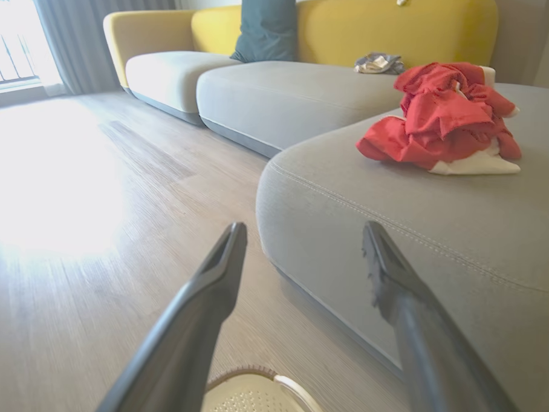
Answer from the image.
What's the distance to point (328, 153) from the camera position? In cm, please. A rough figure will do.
52
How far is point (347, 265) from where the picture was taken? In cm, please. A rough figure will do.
44
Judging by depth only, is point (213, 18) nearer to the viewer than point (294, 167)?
no
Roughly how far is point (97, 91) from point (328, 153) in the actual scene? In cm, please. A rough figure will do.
313
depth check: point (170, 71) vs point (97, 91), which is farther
point (97, 91)
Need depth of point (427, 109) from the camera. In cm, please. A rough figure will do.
40
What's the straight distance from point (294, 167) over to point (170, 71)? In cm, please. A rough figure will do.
148
